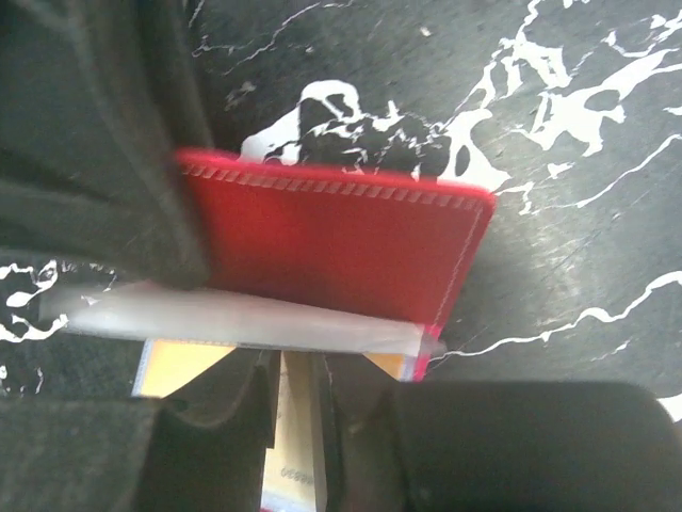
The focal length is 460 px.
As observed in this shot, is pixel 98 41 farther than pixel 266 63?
No

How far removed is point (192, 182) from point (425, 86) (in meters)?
0.085

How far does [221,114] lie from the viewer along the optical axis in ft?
0.559

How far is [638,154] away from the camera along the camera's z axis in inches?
5.78

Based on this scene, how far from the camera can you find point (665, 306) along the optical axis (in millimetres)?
152

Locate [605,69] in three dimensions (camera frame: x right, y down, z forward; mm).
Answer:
(78, -55, 145)

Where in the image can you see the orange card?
(166, 363)

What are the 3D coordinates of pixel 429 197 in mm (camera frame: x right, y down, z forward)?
(21, -14, 114)

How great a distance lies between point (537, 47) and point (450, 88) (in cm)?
2.7

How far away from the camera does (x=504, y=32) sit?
0.148m

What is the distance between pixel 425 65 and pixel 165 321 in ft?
0.380

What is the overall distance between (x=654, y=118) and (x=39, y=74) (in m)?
0.161

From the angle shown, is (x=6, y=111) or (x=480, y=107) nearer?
(x=6, y=111)

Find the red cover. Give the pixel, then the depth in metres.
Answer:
[337, 241], 0.126 metres

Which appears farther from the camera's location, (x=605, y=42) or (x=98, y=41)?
(x=605, y=42)

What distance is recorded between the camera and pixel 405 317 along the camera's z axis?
5.64 inches

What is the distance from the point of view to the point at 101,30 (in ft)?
0.215

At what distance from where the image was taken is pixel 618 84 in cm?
14.5

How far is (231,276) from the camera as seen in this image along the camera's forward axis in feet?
0.458
